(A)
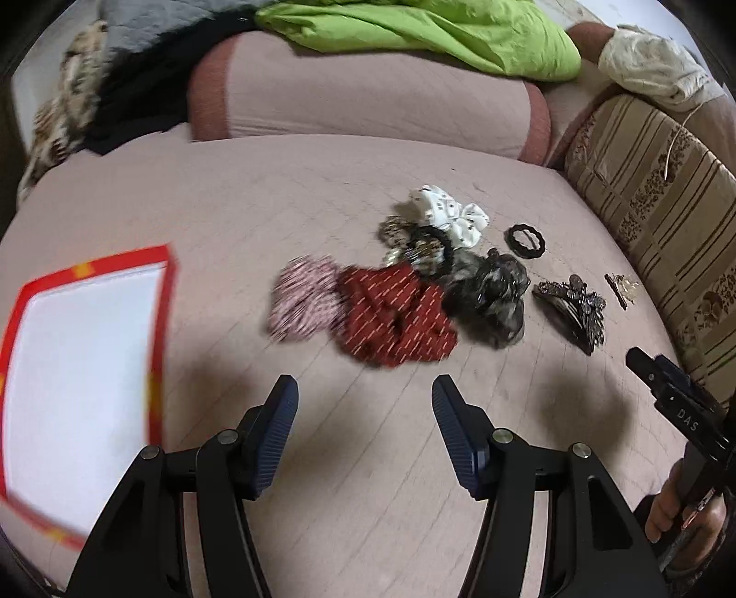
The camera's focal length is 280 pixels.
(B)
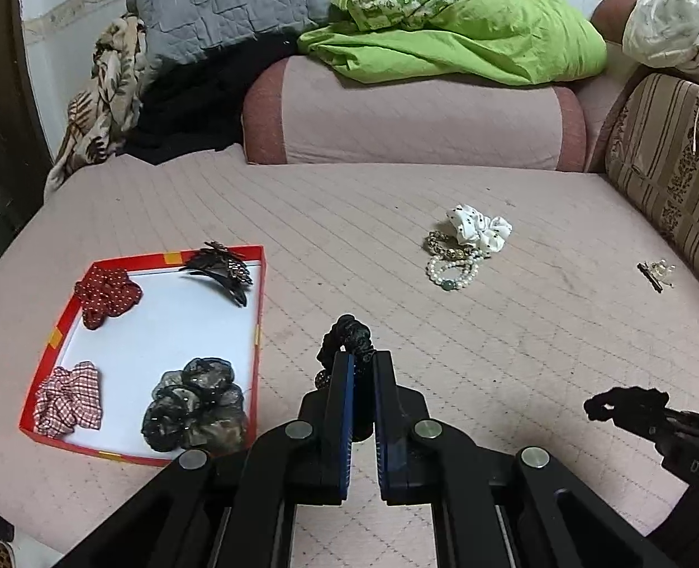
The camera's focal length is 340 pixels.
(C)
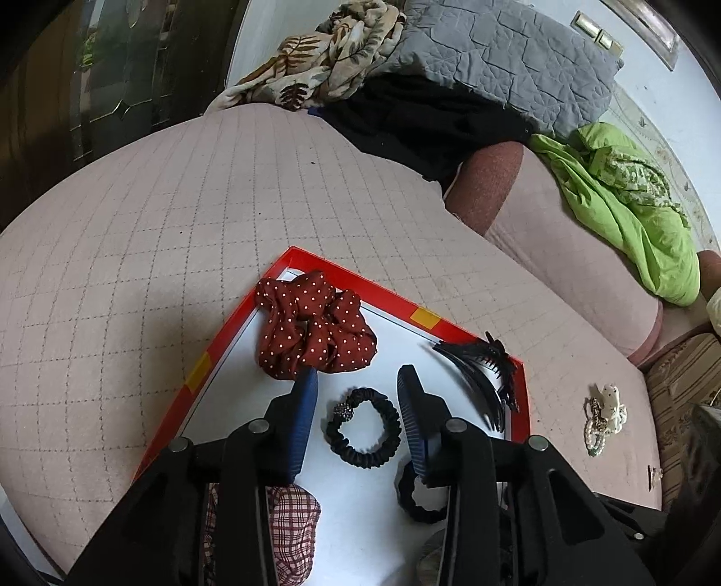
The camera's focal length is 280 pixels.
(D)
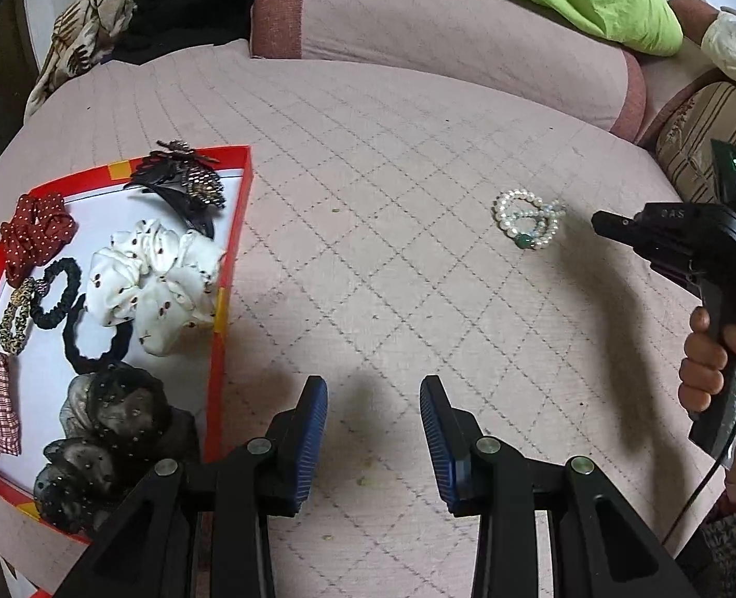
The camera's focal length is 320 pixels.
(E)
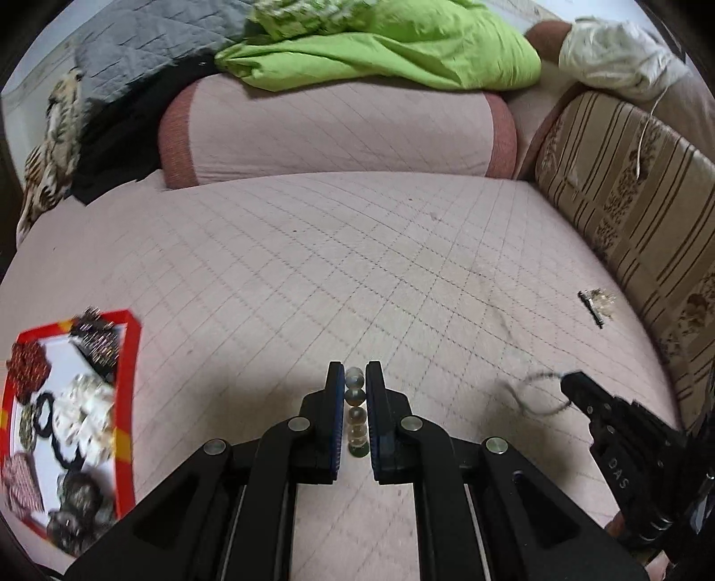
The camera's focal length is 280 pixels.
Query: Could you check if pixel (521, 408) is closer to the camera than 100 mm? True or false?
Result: False.
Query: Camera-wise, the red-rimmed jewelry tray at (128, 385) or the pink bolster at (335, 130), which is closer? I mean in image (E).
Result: The red-rimmed jewelry tray.
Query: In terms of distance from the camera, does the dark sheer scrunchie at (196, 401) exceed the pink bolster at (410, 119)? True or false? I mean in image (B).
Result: False.
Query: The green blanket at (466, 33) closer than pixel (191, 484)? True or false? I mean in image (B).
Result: False.
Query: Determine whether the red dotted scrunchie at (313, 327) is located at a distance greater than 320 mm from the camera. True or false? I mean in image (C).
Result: False.
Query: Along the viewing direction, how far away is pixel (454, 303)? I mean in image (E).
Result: Maybe 292 mm.
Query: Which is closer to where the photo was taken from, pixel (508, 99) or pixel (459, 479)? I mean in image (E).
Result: Going with pixel (459, 479).
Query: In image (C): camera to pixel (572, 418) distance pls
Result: It's roughly 280 mm from the lens.
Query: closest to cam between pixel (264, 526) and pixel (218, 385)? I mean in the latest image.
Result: Pixel (264, 526) is the nearer one.
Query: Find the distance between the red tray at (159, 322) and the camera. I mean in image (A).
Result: Estimated at 181 mm.
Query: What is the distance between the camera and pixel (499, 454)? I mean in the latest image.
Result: Somewhere near 61 mm.
